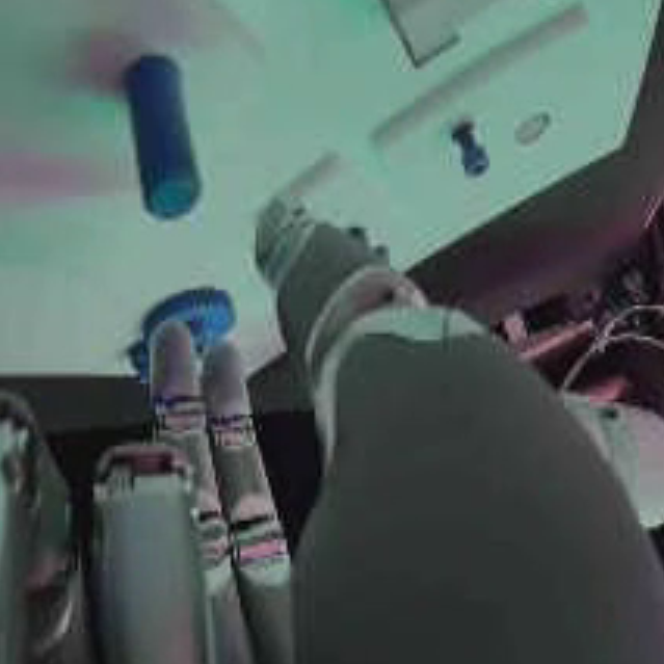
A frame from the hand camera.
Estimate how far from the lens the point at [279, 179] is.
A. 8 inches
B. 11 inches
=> A
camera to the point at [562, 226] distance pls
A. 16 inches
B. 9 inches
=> A
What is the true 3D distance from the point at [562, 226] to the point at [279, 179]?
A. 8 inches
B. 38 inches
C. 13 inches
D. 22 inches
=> C
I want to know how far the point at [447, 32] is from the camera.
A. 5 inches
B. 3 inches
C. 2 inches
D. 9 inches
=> A
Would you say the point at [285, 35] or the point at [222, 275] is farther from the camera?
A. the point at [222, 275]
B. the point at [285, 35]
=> A
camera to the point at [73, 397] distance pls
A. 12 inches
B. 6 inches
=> A
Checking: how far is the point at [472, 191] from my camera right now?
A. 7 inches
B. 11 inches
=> B
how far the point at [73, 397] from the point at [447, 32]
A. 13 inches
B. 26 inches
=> A
